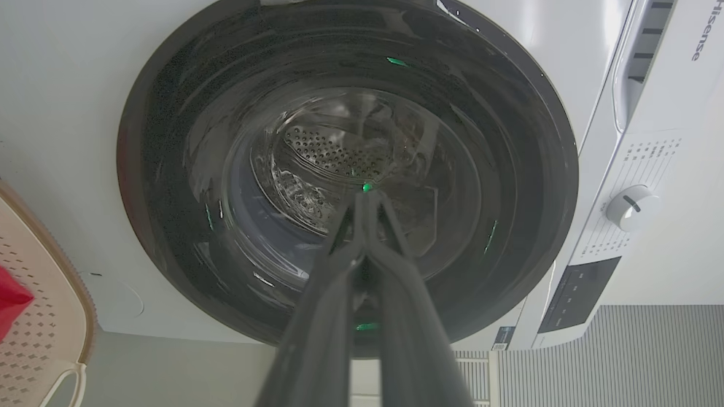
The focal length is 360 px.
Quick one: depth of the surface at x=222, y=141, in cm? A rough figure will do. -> 38
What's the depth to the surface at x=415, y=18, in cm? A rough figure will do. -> 28
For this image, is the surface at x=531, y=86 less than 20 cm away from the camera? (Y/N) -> N
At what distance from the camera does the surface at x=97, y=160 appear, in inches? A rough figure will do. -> 17
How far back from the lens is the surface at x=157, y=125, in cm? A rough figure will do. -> 35
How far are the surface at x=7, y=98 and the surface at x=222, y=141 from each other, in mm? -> 257
